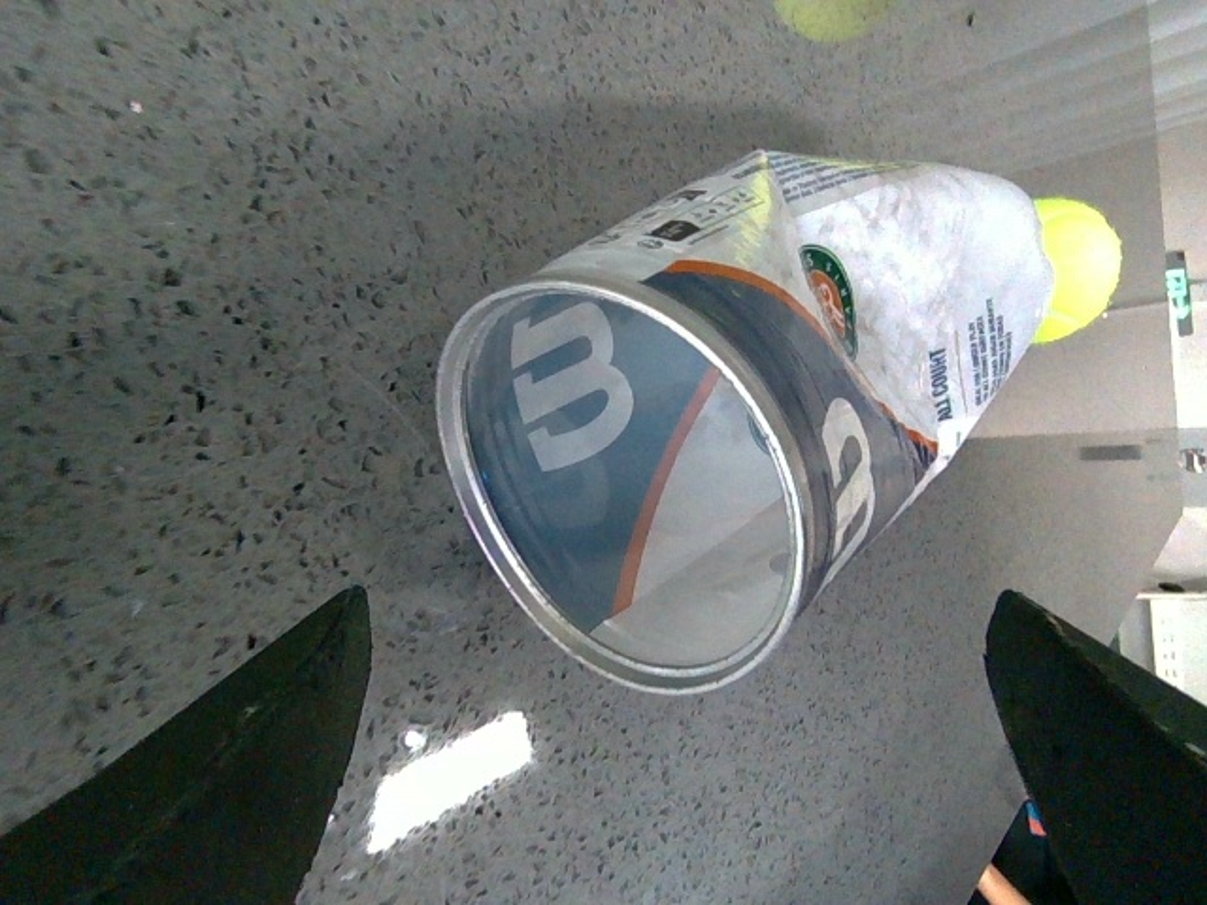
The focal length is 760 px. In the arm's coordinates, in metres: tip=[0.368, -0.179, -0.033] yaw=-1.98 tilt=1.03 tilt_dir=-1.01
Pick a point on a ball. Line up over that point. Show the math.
Ball: at (1083, 249)
Going straight down, the gripper lands at: (418, 630)
Gap right in the picture ≈ 0.274 m
Gap up in the picture ≈ 0.175 m
Picture right, in the arm's axes = (cos(yaw), sin(yaw)) = (cos(-1.98), sin(-1.98)) = (-0.398, -0.917)
Picture up, in the arm's axes = (-sin(yaw), cos(yaw)) = (0.917, -0.398)
Move = gap right · picture right + gap up · picture up = 0.274 · (-0.398, -0.917) + 0.175 · (0.917, -0.398) = (0.051, -0.321) m
Target = tip + move = (0.368, -0.179) + (0.051, -0.321) = (0.419, -0.500) m
Distance to move = √(0.051² + (-0.321)²) = 0.325 m
Lined up before the move (within 0.02 m)? 0.325 ≥ 0.02, so no
